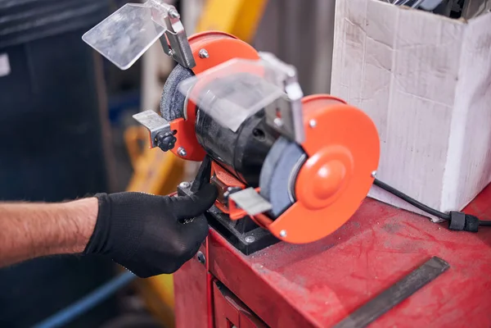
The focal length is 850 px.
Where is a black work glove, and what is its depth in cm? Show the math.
Position in the image: (150, 229)
Edge pixels: (88, 242), (204, 220)
Apparent size = √((204 − 88)² + (242 − 220)²) = 118 px
True size ≈ 13.8 cm
Distance from the camera = focal length × true size / apparent size = 850 × 13.8 / 118 = 99.4 cm
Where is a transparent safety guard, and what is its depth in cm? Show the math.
Position in the image: (234, 90)
Edge pixels: (182, 93), (283, 78)
Apparent size = √((283 − 182)² + (93 − 78)²) = 102 px
True size ≈ 11.0 cm
Distance from the camera = focal length × true size / apparent size = 850 × 11.0 / 102 = 91.7 cm
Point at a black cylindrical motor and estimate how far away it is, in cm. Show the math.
Position in the image: (237, 144)
Edge pixels: (195, 125), (265, 157)
Apparent size = √((265 − 195)² + (157 − 125)²) = 77 px
True size ≈ 8.3 cm
Distance from the camera = focal length × true size / apparent size = 850 × 8.3 / 77 = 91.6 cm
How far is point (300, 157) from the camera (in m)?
0.882
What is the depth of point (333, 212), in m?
0.945
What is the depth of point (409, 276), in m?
0.931
